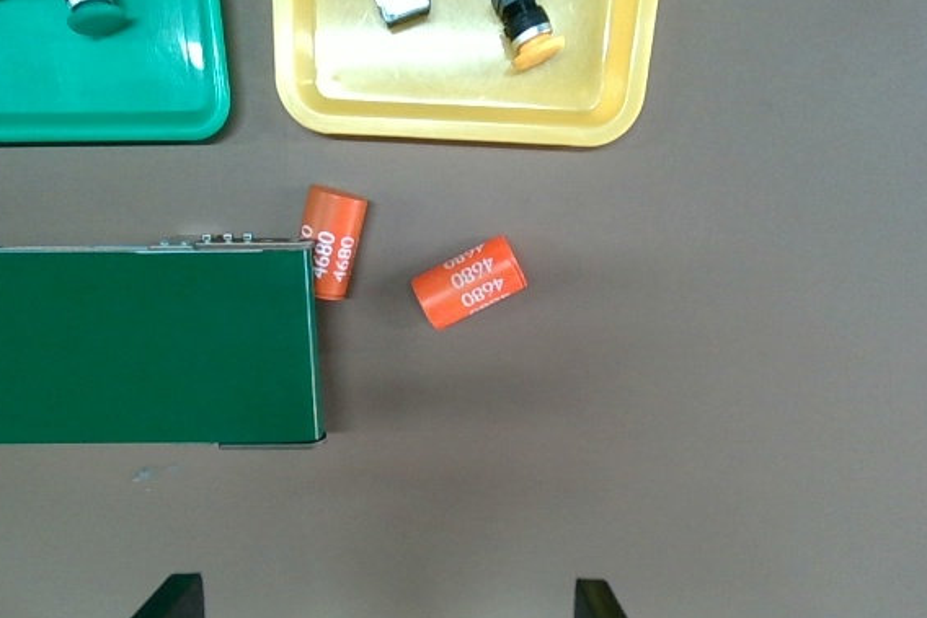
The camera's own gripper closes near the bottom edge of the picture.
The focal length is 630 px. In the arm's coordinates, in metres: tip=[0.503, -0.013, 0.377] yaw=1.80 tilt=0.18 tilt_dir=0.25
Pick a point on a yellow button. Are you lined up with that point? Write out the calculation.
Yellow button: pixel (523, 15)
Going straight down, the gripper lands at: (416, 302)
Gap right in the picture ≈ 0.077 m
Gap up in the picture ≈ 0.208 m
Picture right, in the arm's axes = (cos(yaw), sin(yaw)) = (cos(1.80), sin(1.80)) = (-0.227, 0.974)
Picture up, in the arm's axes = (-sin(yaw), cos(yaw)) = (-0.974, -0.227)
Move = gap right * picture right + gap up * picture up = 0.077 * (-0.227, 0.974) + 0.208 * (-0.974, -0.227) = (-0.220, 0.028) m
Target = tip + move = (0.503, -0.013) + (-0.220, 0.028) = (0.283, 0.015) m
Length of the move = sqrt((-0.220)^2 + 0.028^2) = 0.222 m
Lined up (within 0.02 m)? 0.222 >= 0.02, so no
